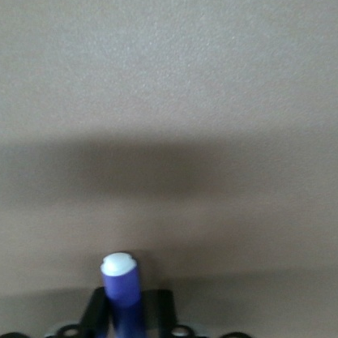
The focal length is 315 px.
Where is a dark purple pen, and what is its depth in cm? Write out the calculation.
Location: (124, 304)
Opposite edges: (112, 320), (143, 314)
Size in the image = √((143 − 112)² + (320 − 314)²) = 32 px
Physical size ≈ 1.4 cm
Depth = focal length × physical size ÷ size in the image = 315 × 1.4 ÷ 32 = 13.8 cm
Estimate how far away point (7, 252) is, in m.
0.143
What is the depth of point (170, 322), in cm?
12.6
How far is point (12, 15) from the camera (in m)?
0.118
